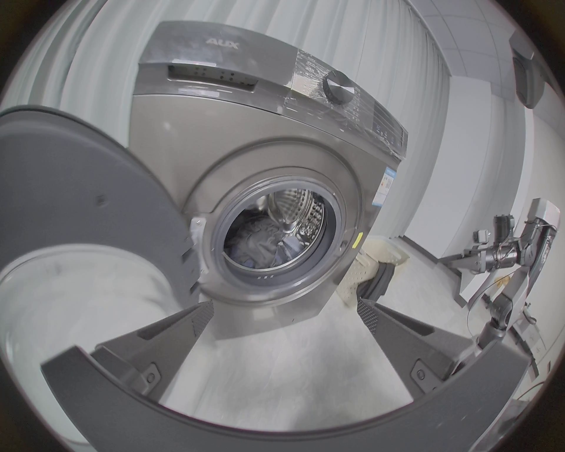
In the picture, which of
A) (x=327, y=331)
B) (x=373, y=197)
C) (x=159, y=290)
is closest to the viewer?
(x=159, y=290)

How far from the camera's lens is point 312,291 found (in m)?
0.507

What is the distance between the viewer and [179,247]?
177 mm

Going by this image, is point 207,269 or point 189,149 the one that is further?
point 207,269

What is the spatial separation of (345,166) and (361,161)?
45mm

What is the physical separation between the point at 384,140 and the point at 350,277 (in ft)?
2.258

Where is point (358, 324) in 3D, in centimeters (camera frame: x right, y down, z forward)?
(41.1, 52.9, 67.6)

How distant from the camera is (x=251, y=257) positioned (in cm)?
49.0

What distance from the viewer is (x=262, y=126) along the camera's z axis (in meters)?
0.194

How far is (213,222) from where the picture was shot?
0.835 ft

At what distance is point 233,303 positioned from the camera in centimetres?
38.6

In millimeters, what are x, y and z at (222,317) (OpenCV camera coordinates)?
(-177, 278, 403)

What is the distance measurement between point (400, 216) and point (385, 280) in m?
1.652

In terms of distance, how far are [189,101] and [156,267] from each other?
8.10 inches

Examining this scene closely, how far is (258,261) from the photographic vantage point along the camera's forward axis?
1.595 ft

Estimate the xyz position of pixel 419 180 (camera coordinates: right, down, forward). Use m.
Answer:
(1.839, -0.597, 1.555)

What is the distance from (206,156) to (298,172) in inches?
6.05

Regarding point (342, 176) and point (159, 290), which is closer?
point (159, 290)

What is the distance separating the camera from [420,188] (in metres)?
1.666

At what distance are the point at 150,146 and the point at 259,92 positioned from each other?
0.535 ft

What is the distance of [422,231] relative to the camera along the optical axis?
1.792m

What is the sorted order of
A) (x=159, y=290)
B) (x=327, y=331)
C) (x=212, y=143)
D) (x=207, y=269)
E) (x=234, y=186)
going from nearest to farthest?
(x=159, y=290)
(x=212, y=143)
(x=234, y=186)
(x=207, y=269)
(x=327, y=331)

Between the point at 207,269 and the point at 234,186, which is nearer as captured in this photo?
the point at 234,186
